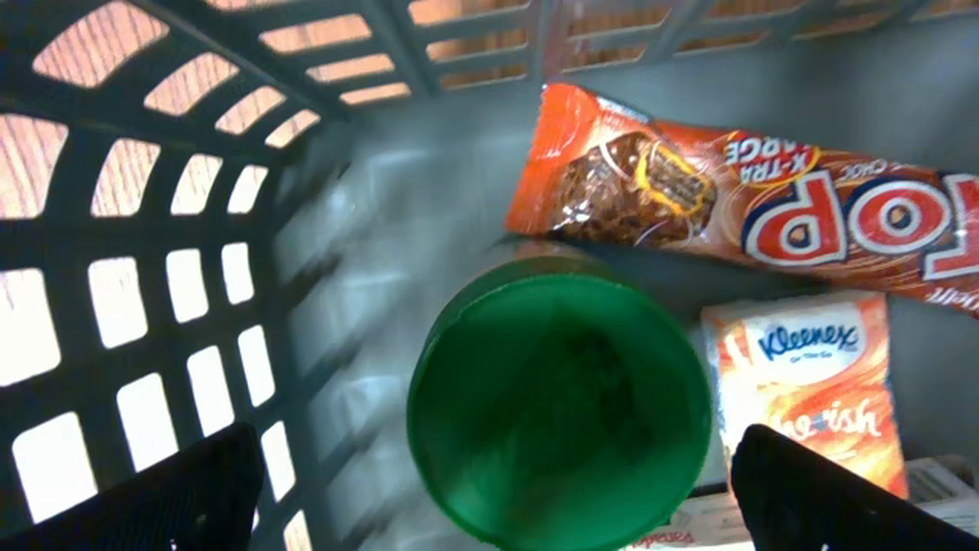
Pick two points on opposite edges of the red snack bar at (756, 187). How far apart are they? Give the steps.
Physical size ≈ 4.3 cm
Edge pixels: (743, 262), (766, 137)
Size in pixels = √((766 - 743)² + (262 - 137)²) = 127 px
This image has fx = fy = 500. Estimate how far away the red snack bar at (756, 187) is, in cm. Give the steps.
Distance = focal length · physical size / size in pixels = 500 · 4.3 / 127 = 16.9 cm
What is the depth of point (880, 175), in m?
0.16
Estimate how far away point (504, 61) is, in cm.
14.4
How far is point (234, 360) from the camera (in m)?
0.15
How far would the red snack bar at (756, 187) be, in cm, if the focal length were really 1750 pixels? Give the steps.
Distance = focal length · physical size / size in pixels = 1750 · 4.3 / 127 = 59.3 cm
